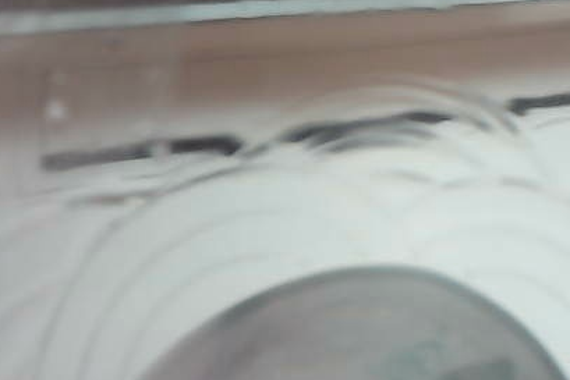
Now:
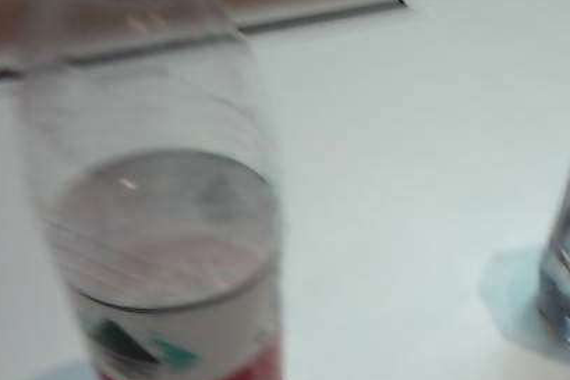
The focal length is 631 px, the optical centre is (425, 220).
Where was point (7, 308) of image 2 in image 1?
out of view
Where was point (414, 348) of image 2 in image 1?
out of view
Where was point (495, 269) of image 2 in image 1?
out of view
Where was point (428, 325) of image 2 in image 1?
out of view
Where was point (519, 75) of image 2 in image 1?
out of view
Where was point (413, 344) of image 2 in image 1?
out of view
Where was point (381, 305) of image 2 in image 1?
out of view
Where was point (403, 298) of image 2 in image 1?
out of view
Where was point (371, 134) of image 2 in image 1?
out of view
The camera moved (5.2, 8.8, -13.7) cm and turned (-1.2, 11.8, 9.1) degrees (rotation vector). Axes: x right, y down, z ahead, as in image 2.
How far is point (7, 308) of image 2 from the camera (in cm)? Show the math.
Same point in image 1: out of view, so can't triangulate
Estimated depth: about 30.2 cm
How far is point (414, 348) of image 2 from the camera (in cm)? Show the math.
Same point in image 1: out of view, so can't triangulate
Estimated depth: about 31.9 cm
